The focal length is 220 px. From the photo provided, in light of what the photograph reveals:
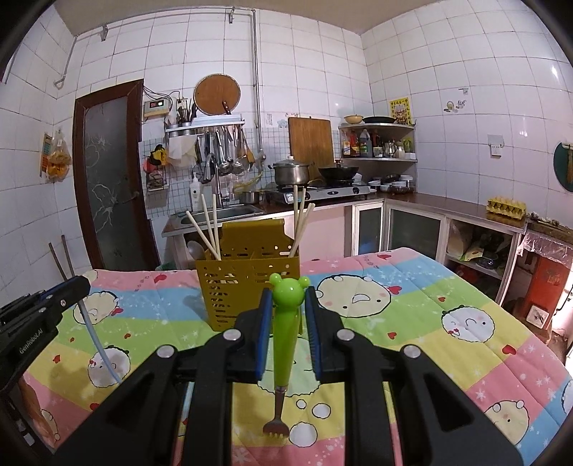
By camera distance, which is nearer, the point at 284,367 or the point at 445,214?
the point at 284,367

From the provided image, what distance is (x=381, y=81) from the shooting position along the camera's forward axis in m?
1.807

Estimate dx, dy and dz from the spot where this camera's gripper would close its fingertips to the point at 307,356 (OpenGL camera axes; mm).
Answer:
(27, -131, -142)

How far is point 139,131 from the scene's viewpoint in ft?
4.066

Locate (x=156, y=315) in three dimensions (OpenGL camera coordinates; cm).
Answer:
(-25.5, -15.8, -35.7)

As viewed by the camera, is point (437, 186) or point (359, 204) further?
point (437, 186)

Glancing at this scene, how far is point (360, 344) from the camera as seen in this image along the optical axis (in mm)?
72

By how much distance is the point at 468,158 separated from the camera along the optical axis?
1.259 m

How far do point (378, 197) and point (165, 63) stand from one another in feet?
6.707

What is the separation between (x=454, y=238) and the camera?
112.3 centimetres

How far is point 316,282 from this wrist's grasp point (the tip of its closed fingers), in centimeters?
33.5

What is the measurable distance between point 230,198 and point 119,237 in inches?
38.45

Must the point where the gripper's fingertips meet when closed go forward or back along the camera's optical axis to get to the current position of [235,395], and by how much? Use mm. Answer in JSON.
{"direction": "forward", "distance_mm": 80}

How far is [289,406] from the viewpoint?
19.5 centimetres

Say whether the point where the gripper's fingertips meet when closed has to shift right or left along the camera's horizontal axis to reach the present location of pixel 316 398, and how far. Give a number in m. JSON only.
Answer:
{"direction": "right", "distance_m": 0.033}

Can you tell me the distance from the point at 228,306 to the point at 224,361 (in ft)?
0.895

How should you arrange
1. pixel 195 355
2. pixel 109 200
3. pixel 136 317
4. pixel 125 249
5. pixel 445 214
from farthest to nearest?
pixel 125 249
pixel 109 200
pixel 445 214
pixel 136 317
pixel 195 355

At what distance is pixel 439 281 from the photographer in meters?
0.369

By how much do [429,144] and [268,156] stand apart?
1463 mm

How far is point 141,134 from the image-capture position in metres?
1.253

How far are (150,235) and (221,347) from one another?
1.740 m

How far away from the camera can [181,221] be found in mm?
1211

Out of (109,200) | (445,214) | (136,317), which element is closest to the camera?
(136,317)

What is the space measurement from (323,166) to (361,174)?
69.7 centimetres

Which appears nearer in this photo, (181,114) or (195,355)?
(195,355)

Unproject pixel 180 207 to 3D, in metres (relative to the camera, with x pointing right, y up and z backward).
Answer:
(-0.809, 0.209, -1.526)

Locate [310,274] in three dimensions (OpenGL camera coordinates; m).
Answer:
(0.051, -0.087, -0.485)
